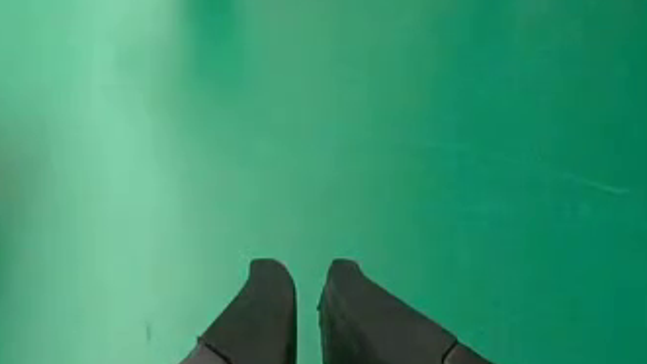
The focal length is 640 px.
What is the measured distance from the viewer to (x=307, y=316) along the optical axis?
0.287m

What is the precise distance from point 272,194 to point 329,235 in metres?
0.042

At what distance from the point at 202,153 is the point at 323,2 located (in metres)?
0.204

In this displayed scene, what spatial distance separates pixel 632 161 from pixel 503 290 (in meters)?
0.136

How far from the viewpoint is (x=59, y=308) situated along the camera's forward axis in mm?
278

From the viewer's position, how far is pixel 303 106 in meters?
0.408

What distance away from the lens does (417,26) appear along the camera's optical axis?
0.490 metres

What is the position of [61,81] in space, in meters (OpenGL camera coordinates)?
(-0.179, 0.069, -0.414)

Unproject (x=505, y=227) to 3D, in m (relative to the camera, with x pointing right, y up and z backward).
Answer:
(0.092, -0.023, -0.338)

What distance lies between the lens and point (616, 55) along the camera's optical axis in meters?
0.472

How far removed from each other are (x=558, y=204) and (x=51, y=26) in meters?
0.375

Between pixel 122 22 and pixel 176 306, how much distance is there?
0.907 ft

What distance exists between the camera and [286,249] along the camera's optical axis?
1.040 ft

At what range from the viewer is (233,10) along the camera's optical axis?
1.629ft

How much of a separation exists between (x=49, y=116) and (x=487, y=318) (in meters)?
0.281

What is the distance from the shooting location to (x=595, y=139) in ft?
1.306

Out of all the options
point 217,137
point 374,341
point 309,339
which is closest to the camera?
point 374,341

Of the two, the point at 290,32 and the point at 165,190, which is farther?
the point at 290,32

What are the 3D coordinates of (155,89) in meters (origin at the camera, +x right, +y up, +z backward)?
(-0.113, 0.062, -0.412)

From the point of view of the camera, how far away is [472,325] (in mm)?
292

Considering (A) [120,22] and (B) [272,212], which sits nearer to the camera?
(B) [272,212]

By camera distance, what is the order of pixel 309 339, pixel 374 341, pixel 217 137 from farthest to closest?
pixel 217 137, pixel 309 339, pixel 374 341

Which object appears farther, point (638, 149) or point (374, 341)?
point (638, 149)
